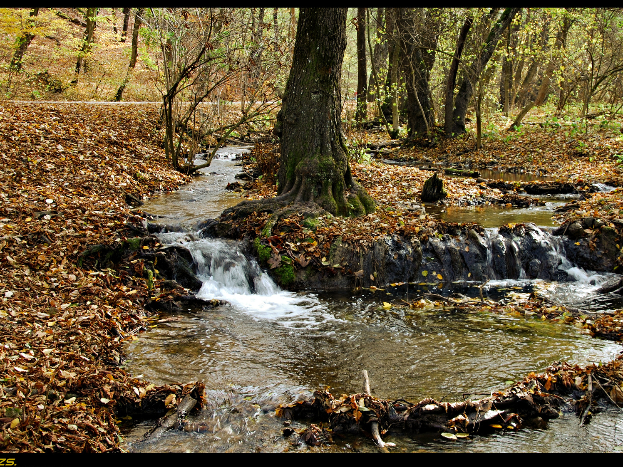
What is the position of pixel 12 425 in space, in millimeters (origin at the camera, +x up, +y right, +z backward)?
(-1364, -2120, -3175)

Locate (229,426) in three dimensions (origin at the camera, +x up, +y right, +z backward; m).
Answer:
(-1.66, -0.70, -3.85)

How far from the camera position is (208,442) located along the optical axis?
11.9 feet

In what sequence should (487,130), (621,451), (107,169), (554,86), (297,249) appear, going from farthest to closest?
1. (554,86)
2. (487,130)
3. (107,169)
4. (297,249)
5. (621,451)

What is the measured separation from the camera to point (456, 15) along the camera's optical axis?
17.7 metres

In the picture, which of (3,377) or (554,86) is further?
(554,86)

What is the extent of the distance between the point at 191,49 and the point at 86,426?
11.6 m

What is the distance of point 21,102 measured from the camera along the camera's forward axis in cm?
1577

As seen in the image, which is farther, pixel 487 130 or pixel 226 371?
pixel 487 130

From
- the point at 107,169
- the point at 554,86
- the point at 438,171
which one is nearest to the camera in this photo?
the point at 107,169

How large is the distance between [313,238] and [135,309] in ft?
10.1

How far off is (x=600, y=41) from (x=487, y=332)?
2403 centimetres

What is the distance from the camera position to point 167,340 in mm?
5538

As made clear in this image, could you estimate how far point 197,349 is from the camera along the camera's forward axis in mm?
5318

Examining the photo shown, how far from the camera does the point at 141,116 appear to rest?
16.8 m

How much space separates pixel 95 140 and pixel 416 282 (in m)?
10.4

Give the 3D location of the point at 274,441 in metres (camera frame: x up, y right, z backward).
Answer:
(-1.69, -0.30, -3.62)

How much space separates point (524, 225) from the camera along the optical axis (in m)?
8.39

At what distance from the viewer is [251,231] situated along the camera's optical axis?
26.8 ft

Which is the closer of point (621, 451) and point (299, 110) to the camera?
point (621, 451)

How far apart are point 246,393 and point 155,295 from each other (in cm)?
299

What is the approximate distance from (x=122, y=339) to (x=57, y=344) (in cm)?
85

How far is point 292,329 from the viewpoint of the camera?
599 centimetres
